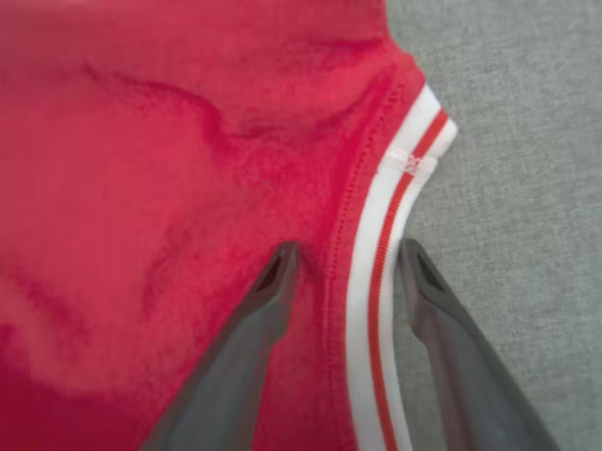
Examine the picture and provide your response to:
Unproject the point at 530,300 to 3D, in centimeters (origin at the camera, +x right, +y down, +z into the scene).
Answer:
(7.3, 2.4, 9.0)

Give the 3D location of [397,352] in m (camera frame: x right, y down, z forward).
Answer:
(0.031, 0.041, 0.096)

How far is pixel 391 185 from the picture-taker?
0.322 ft

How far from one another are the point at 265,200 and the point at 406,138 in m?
0.051

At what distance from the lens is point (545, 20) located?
96 mm

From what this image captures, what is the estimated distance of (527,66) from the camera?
0.313ft

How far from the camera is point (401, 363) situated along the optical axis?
0.095 meters

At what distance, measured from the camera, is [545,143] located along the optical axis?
0.092 m

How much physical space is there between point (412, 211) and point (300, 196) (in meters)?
0.038

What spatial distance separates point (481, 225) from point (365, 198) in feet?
0.127

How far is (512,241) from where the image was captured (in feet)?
0.302

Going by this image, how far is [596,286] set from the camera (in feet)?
0.284

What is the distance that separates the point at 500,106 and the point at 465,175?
0.088 feet

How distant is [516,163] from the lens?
0.094m

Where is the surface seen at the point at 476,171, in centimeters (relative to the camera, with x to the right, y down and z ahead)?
(5.8, -1.8, 9.6)

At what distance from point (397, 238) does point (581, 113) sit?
75mm

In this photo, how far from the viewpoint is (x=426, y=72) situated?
0.101 meters

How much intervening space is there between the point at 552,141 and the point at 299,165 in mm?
85
